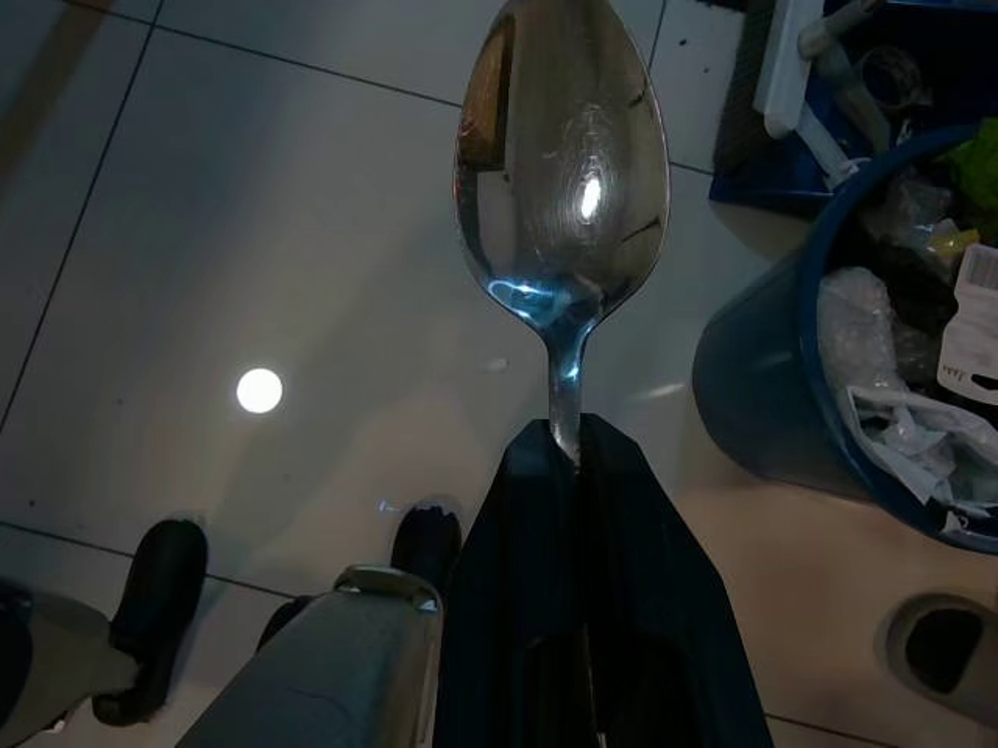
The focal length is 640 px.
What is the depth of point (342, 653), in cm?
22.7
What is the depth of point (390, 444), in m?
0.670
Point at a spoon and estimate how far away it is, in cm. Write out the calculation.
Position in the image: (560, 173)
Edge pixels: (459, 231), (665, 231)
Size in pixels = 665 - 459 = 206 px
Physical size ~ 3.9 cm
Distance = focal length * physical size / size in pixels = 640 * 3.9 / 206 = 12.1 cm
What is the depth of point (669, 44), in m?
0.743
